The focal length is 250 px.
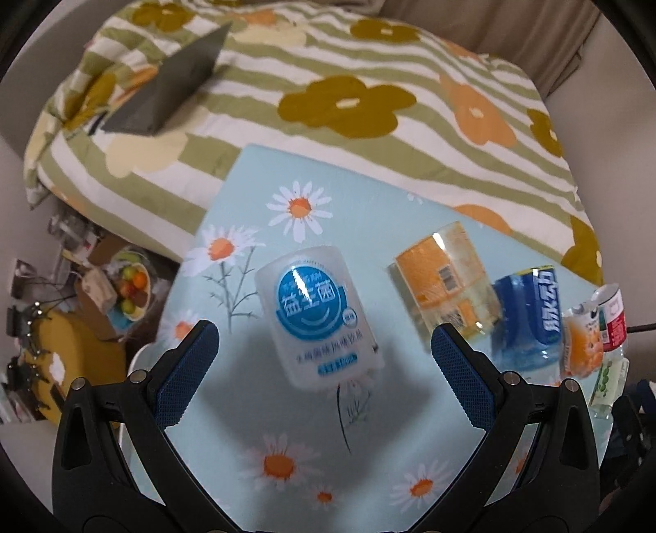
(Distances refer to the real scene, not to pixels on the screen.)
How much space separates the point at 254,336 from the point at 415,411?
0.472 feet

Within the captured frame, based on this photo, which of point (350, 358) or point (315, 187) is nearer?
point (350, 358)

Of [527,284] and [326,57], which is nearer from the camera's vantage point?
[527,284]

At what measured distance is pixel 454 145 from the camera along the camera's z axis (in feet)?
1.604

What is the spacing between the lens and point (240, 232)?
0.651 feet

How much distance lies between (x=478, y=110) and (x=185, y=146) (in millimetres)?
787

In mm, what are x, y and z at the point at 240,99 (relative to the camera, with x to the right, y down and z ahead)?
(-201, -355, 490)

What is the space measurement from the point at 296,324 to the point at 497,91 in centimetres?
104.9

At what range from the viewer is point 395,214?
0.220m

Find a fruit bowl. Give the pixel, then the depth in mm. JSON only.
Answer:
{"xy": [133, 291], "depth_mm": 666}

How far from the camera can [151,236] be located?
0.492 m

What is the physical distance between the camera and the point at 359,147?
0.447 metres

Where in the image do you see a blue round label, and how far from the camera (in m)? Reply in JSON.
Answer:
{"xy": [318, 320], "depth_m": 0.126}

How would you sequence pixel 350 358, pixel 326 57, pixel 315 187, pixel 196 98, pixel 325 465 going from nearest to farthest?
pixel 350 358
pixel 325 465
pixel 315 187
pixel 196 98
pixel 326 57

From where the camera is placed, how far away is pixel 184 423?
0.143 metres

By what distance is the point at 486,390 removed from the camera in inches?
2.43

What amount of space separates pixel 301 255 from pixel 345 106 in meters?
0.487

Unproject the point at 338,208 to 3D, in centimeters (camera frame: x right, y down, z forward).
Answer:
(1.1, -3.6, 21.5)

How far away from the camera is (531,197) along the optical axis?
1.362ft
